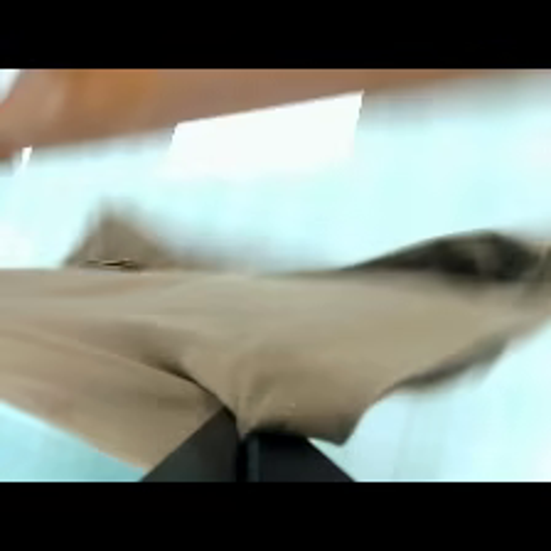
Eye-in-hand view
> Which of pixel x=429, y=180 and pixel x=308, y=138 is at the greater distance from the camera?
Pixel x=308, y=138.
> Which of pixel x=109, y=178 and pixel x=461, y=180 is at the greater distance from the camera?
Pixel x=109, y=178.
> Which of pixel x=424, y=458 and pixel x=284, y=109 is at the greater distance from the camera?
Pixel x=284, y=109.
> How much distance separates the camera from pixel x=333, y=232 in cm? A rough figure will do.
59 cm.
